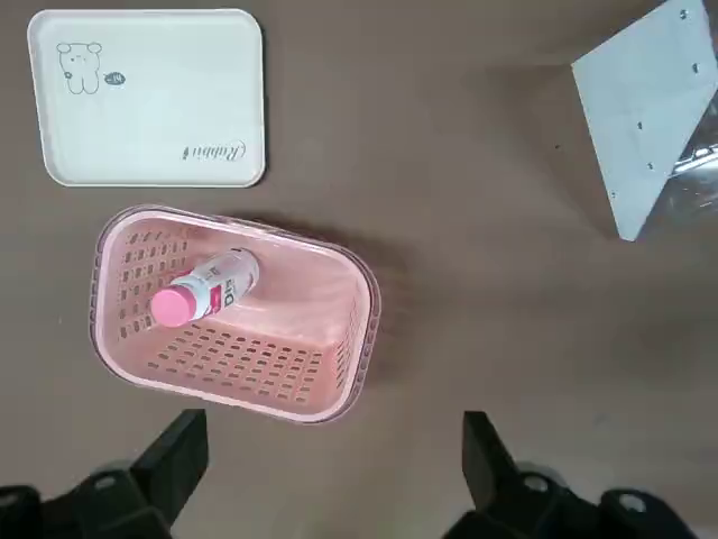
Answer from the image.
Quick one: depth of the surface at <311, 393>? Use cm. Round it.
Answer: 51 centimeters.
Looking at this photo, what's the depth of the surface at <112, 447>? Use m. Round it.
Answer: 0.68 meters.
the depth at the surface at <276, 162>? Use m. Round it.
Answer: 0.59 meters.
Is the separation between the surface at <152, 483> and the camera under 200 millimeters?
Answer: Yes.
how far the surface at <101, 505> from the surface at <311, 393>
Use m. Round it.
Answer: 0.43 meters.
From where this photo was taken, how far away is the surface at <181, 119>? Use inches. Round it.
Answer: 23 inches.
